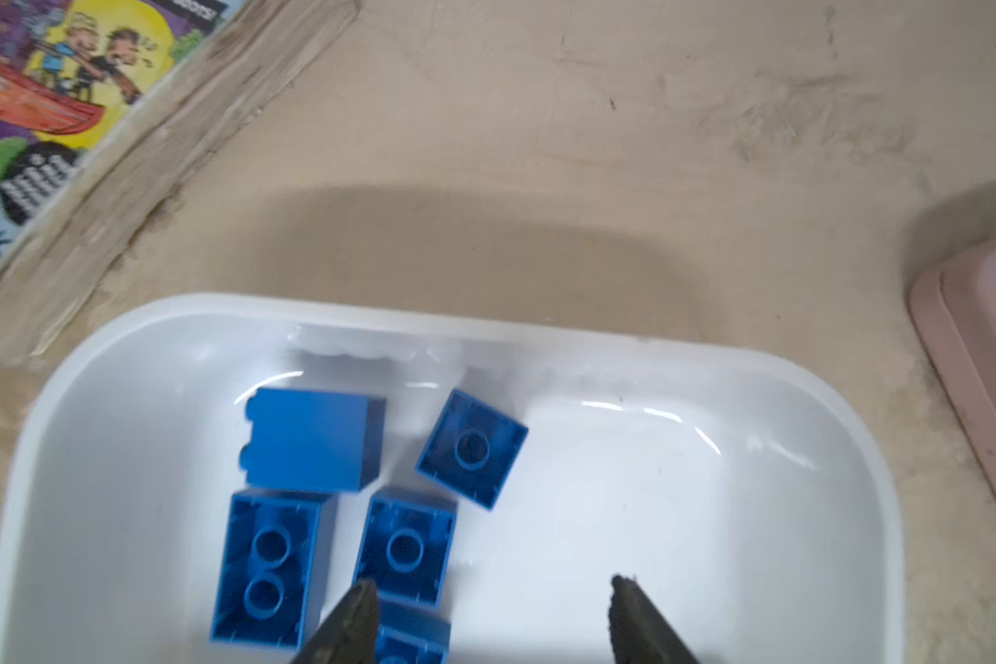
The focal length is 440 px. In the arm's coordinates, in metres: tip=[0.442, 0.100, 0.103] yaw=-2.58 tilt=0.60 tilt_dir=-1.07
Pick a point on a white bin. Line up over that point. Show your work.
White bin: at (822, 466)
Where the gripper would land: (488, 525)
Error right in the picture ≈ 0.105 m
Error up in the picture ≈ 0.027 m
Picture right, in the arm's axes = (cos(yaw), sin(yaw)) = (cos(-2.58), sin(-2.58)) = (-0.846, -0.533)
Picture up, in the arm's axes = (-sin(yaw), cos(yaw)) = (0.533, -0.846)
Move = error right × picture right + error up × picture up = 0.105 × (-0.846, -0.533) + 0.027 × (0.533, -0.846) = (-0.074, -0.079) m
Target = tip + move = (0.442, 0.100) + (-0.074, -0.079) = (0.368, 0.021) m
Length of the move = √((-0.074)² + (-0.079)²) = 0.108 m
Lined up already (within 0.02 m)? 0.108 ≥ 0.02, so no
